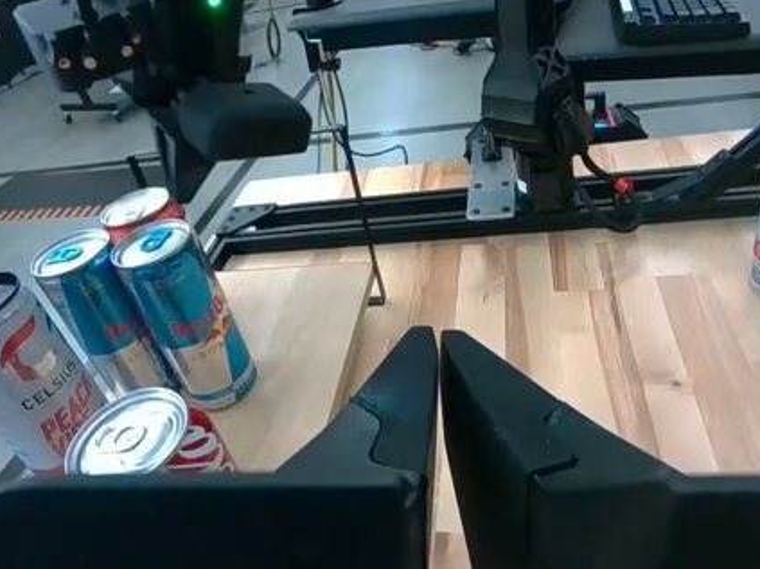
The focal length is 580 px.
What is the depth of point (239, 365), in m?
0.418
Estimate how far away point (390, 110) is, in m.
3.271
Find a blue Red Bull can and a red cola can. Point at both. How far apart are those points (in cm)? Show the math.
Blue Red Bull can: pixel (157, 255), depth ≈ 35.6 cm
Red cola can: pixel (150, 435), depth ≈ 25.1 cm
Gap across the image ≈ 8.6 cm
Depth gap = 35.6 - 25.1 = 10.5 cm
Total distance = √(gap across the image² + depth gap²) = √(8.6² + 10.5²) = 13.6 cm
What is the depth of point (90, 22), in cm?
27.4
